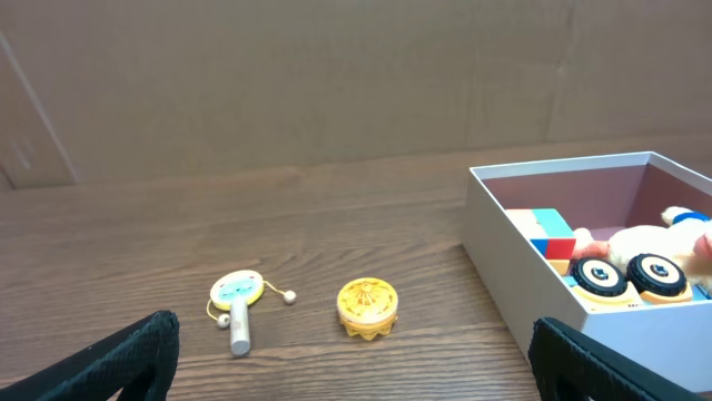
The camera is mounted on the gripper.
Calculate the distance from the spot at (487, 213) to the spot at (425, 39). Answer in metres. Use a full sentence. Measured in 3D, the distance from the spot at (487, 213) to the spot at (425, 39) is 0.333 metres.
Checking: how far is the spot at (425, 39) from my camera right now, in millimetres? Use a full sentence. The estimated depth of the spot at (425, 39) from the camera is 536 millimetres.
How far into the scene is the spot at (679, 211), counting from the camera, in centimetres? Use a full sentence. The depth of the spot at (679, 211) is 30.6 centimetres.
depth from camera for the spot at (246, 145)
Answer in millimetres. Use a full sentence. Measured from the camera, the spot at (246, 145) is 597 millimetres away.
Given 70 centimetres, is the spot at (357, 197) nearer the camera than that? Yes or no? Yes.
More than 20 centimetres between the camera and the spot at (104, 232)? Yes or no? Yes.
